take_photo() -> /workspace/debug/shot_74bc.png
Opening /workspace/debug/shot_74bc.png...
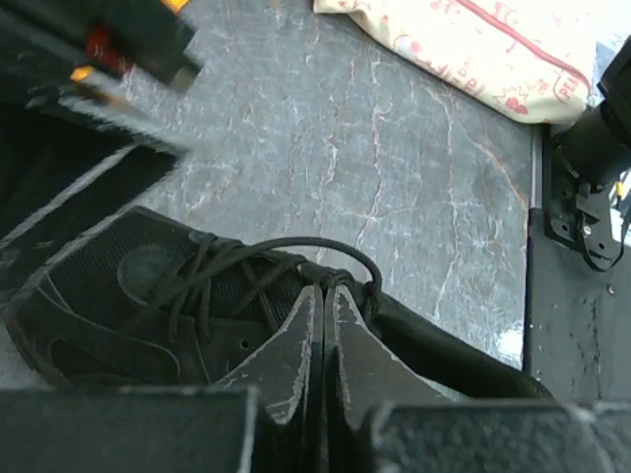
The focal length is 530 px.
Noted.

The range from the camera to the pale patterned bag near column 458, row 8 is 50 centimetres.
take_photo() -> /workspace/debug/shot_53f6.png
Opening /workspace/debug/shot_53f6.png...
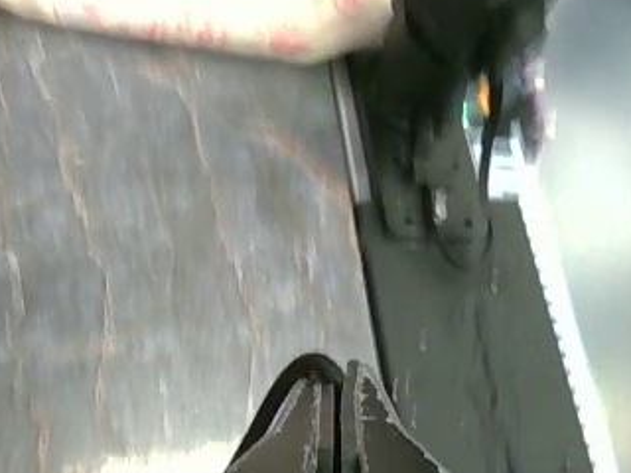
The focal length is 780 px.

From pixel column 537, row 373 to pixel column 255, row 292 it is 17 centimetres.
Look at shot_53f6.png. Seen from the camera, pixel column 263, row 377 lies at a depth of 38 centimetres.
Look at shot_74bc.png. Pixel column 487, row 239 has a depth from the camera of 42 centimetres.
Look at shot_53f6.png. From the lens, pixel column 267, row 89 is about 47 centimetres away.
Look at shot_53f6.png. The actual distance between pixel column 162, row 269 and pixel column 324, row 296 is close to 9 centimetres.
